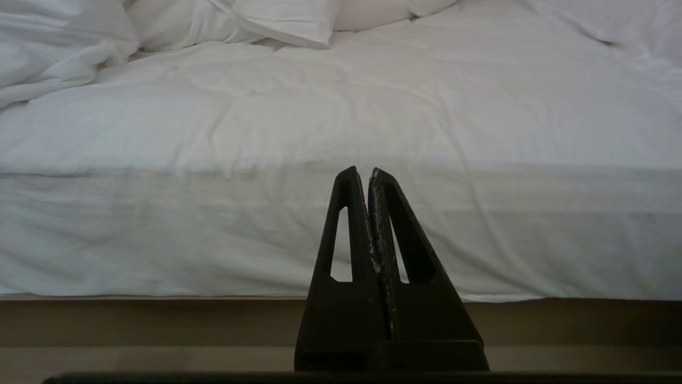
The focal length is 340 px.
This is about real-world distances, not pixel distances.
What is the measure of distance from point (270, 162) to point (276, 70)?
0.231m

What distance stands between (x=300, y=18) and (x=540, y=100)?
0.434 metres

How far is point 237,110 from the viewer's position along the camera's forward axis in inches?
18.55

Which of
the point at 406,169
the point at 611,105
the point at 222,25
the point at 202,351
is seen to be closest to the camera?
the point at 406,169

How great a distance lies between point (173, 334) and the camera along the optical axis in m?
0.782

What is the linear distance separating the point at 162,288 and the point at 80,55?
0.368m

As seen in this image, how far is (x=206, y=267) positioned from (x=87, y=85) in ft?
1.104

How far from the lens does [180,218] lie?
451mm

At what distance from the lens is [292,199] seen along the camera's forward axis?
0.432 meters

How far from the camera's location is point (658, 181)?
16.47 inches

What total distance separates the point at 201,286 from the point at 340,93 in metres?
0.345

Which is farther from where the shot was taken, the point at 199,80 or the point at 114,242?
the point at 199,80

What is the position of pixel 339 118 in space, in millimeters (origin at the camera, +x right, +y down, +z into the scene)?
(-3, -97, 442)

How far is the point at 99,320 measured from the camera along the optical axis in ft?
2.469

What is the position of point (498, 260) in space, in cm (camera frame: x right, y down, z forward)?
(21.1, 8.9, 46.2)

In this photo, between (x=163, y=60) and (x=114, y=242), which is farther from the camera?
(x=163, y=60)

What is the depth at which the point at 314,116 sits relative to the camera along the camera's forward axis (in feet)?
1.474

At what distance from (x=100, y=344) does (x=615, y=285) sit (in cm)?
101.4

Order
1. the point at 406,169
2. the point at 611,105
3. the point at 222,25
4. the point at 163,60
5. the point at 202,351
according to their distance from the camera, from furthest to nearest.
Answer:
the point at 202,351 > the point at 222,25 > the point at 163,60 > the point at 611,105 > the point at 406,169

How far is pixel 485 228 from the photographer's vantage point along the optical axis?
0.436 meters

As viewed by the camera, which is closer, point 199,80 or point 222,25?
point 199,80

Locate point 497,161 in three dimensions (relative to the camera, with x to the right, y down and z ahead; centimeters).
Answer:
(18.6, -3.8, 40.9)

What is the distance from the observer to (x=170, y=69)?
583mm
